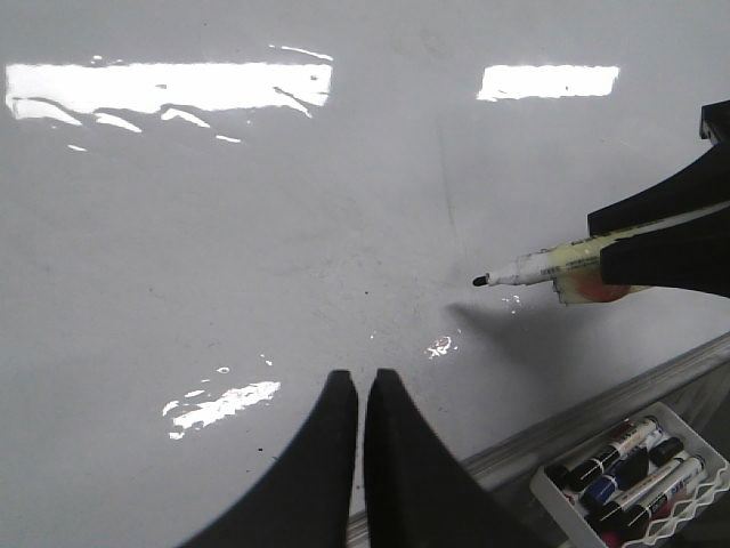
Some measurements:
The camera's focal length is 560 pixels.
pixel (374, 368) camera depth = 0.28 m
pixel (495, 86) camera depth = 0.36 m
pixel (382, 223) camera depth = 0.30 m
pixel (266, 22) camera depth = 0.28 m
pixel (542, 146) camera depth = 0.38 m
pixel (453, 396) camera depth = 0.30 m
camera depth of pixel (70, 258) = 0.22 m
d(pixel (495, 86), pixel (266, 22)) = 0.16 m
